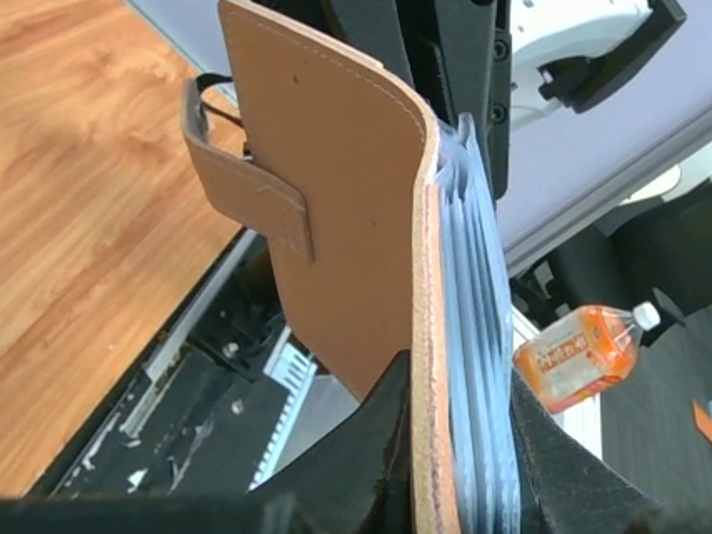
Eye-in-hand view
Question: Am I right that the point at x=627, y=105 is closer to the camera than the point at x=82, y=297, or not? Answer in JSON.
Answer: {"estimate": false}

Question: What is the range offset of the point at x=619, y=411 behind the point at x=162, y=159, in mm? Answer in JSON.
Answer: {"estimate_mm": 2254}

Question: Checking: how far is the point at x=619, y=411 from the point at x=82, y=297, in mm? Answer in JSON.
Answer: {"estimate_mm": 2809}

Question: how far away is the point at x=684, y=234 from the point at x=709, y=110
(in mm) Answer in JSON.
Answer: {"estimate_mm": 1865}

